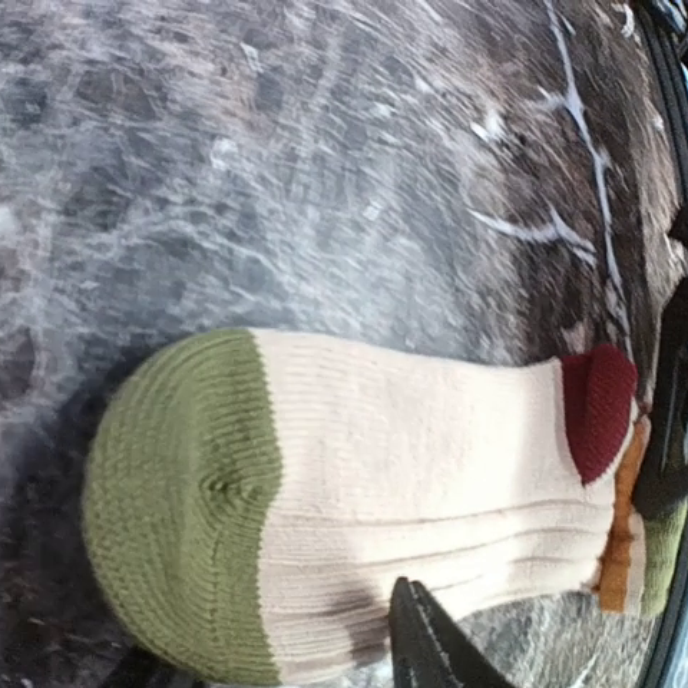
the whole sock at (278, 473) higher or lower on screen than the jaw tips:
higher
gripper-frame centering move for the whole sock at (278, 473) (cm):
left 1, up 2
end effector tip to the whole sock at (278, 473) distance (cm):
3
